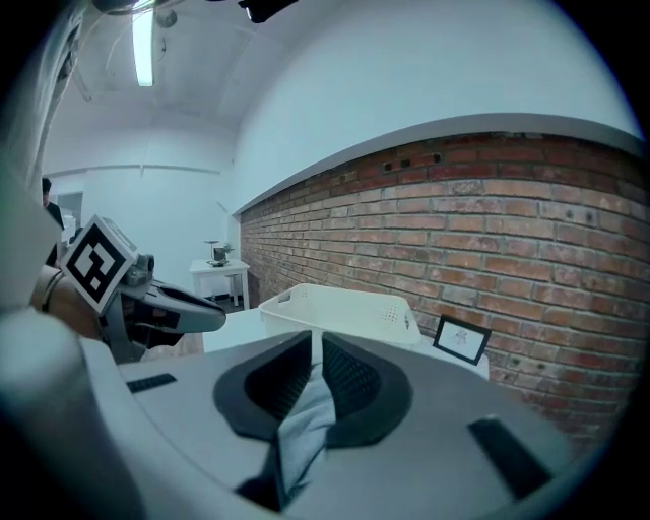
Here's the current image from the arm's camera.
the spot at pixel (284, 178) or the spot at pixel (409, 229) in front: The spot at pixel (409, 229)
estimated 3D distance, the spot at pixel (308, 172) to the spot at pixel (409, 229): 23.5 in
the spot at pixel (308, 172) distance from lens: 30.3 in
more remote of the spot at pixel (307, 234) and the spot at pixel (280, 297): The spot at pixel (307, 234)
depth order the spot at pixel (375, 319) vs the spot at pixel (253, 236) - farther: The spot at pixel (253, 236)
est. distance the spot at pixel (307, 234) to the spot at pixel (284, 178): 15.0 in
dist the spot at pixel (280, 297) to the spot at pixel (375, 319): 12.3 in
